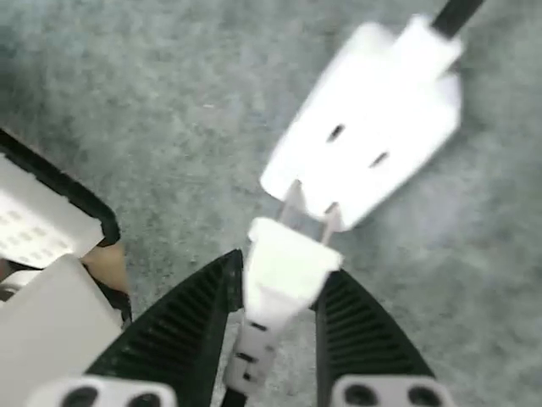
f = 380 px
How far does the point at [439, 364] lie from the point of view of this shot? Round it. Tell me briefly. Close to 15 cm.
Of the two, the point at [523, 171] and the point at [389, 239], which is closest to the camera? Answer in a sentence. The point at [523, 171] is in front.
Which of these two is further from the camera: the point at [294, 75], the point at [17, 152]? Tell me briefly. The point at [17, 152], by depth.
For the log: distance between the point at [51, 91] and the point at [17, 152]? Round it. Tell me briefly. roughly 3 cm
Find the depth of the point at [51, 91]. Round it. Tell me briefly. Depth: 13 cm.
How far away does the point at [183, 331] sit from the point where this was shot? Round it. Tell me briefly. Looks like 9 cm.
